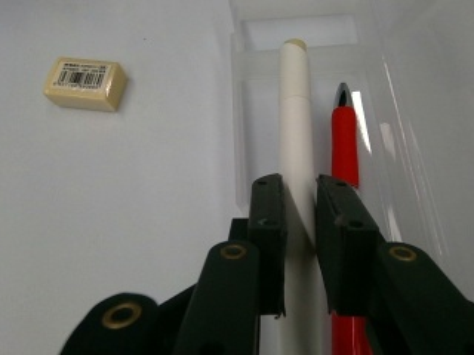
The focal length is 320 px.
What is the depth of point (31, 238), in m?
0.140
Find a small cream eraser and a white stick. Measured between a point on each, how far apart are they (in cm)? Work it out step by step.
Small cream eraser: pixel (86, 82), depth ≈ 15.4 cm
White stick: pixel (304, 265), depth ≈ 8.8 cm
Offset in the image plane ≈ 11.9 cm
Depth offset = 15.4 - 8.8 = 6.6 cm
Total distance = √(offset in the image plane² + depth offset²) = √(11.9² + 6.6²) = 13.6 cm
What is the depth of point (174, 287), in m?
0.131
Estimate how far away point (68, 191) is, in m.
0.147
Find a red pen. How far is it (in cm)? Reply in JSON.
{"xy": [344, 161], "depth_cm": 13.5}
